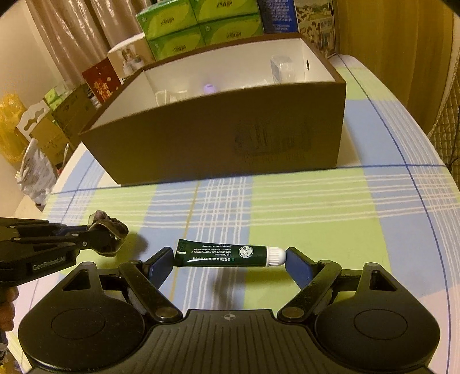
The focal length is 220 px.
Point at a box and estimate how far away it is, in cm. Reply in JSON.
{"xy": [189, 39], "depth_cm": 38.2}
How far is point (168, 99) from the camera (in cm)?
36.7
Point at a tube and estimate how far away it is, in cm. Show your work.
Pixel: (190, 253)
Edges: (175, 252), (285, 253)
Span in pixels = sqrt((285 - 175)^2 + (253 - 252)^2) = 110 px
Actual span: about 7.0 cm
Depth = focal length * actual span / span in pixels = 220 * 7.0 / 110 = 14.0 cm
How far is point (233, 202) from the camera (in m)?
0.26
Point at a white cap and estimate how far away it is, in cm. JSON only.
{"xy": [275, 255], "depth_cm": 13.1}
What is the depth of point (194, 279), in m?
0.21
